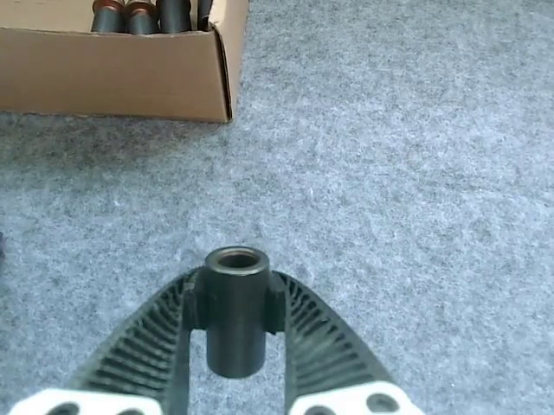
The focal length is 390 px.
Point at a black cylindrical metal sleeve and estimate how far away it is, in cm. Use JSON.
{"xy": [234, 278], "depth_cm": 10.6}
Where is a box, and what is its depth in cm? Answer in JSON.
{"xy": [61, 68], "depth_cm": 17.0}
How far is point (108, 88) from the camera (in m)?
0.184
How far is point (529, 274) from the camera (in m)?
0.183
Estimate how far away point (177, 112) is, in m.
0.203
